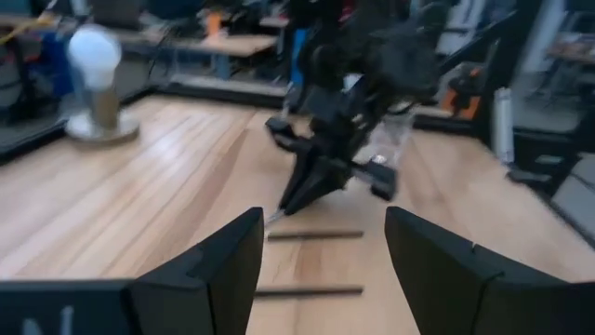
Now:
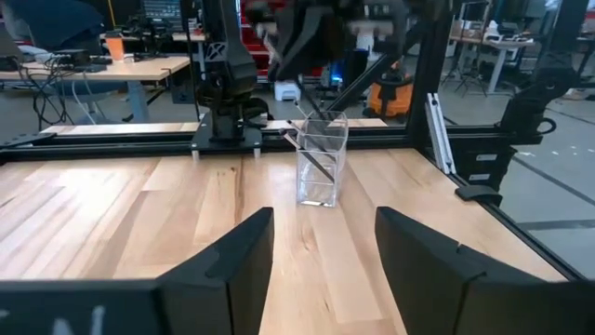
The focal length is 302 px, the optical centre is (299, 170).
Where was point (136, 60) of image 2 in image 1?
[227, 36]
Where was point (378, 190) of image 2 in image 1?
[436, 161]
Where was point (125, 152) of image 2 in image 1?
[231, 101]
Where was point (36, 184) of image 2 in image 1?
[172, 111]
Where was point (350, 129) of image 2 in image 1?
[418, 115]
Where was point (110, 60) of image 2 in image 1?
[207, 34]
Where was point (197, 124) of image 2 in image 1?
[286, 89]
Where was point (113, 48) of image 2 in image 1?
[211, 23]
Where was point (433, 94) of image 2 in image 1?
[505, 89]
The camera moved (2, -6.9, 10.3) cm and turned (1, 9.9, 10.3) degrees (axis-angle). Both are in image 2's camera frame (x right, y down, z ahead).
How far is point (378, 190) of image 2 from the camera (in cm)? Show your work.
Match in image 1: (436, 161)
Lens distortion: small
Corrected for the turn = (436, 161) rotated by (-1, -9.9, -10.3) degrees = (374, 148)
Disparity in y = 148 - 190 = -42 px
Pixels from centre = 148 - 170 = -22 px
Depth = (focal length · move down - pixels from centre · move ahead) / disparity = (302 · (-6.9) - (-22) · 10.3) / (-42) = (-2083.8 - (-226.6)) / (-42) = -1857.2 / (-42) = 44.2 cm
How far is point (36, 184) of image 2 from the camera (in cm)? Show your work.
Match in image 1: (172, 111)
Lens distortion: small
Corrected for the turn = (172, 111) rotated by (-1, -9.9, -10.3) degrees = (97, 142)
Disparity in x = 97 - 36 = 61 px
Pixels from centre = 97 - 299 = -202 px
Depth = (focal length · move right - pixels from centre · move ahead) / disparity = (302 · 2 - (-202) · 10.3) / 61 = (604 - (-2080.6)) / 61 = 2684.6 / 61 = 44.0 cm
